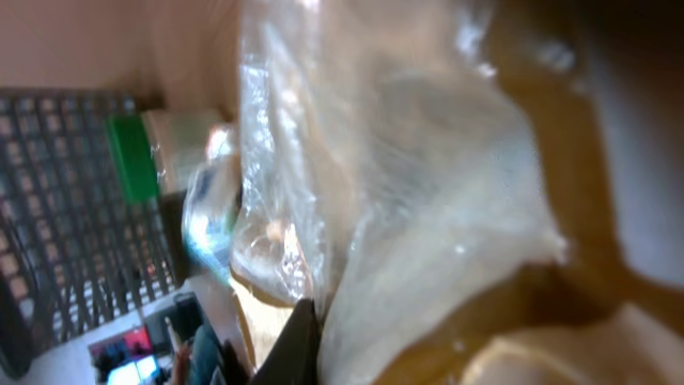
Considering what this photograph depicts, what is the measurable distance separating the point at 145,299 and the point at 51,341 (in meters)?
0.129

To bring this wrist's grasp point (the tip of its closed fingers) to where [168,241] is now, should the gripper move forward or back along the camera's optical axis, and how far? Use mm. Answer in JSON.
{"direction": "forward", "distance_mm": 496}

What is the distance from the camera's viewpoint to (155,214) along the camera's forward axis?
56.6 cm

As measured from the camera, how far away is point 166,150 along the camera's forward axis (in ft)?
0.826

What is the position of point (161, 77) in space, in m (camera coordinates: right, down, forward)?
(-0.257, -0.165, 0.500)

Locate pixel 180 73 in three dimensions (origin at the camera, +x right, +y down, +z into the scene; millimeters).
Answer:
(-181, -134, 393)

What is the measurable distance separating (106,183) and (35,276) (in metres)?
0.152

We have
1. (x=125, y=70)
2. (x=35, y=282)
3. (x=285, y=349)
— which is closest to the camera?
(x=285, y=349)

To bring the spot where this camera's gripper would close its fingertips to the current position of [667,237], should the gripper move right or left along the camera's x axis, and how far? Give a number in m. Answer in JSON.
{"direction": "right", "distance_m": 0.063}

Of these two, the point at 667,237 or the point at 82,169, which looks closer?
the point at 667,237

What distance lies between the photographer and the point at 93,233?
1.672 feet

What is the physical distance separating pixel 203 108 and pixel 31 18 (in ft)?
2.311

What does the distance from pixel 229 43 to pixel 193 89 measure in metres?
0.135

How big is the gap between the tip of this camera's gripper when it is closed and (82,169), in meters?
0.534

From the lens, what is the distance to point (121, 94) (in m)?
0.531

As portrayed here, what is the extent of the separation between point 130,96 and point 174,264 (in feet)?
0.946

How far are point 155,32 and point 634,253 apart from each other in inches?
22.03

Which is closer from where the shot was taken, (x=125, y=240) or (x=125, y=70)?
(x=125, y=240)

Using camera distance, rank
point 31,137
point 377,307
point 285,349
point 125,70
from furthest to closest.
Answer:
point 125,70 → point 31,137 → point 377,307 → point 285,349

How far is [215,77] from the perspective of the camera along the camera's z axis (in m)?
0.286

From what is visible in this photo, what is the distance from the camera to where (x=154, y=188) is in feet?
0.849

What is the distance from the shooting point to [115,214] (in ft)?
1.719

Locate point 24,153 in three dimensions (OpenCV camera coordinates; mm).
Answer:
(-402, -48, 439)

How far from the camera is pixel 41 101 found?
44.6 centimetres

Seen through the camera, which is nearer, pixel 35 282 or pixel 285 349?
pixel 285 349

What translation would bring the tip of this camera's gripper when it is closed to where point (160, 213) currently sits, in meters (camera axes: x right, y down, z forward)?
(-0.294, 0.002, 0.476)

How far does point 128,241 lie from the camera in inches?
21.50
